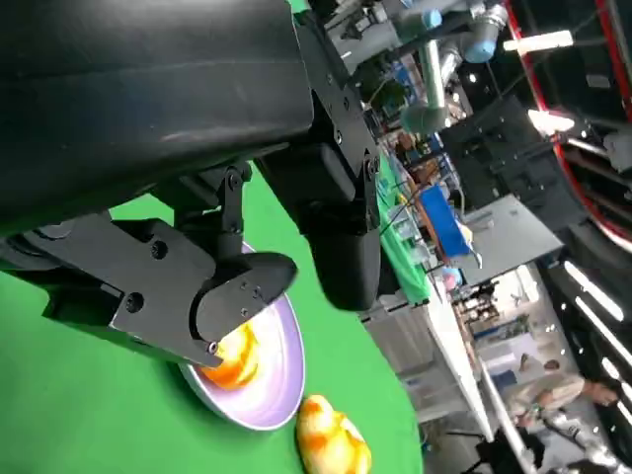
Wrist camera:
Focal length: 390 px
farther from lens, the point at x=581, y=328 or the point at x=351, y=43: the point at x=581, y=328
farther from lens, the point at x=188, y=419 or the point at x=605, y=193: the point at x=605, y=193
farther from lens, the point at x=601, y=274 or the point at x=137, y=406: the point at x=601, y=274
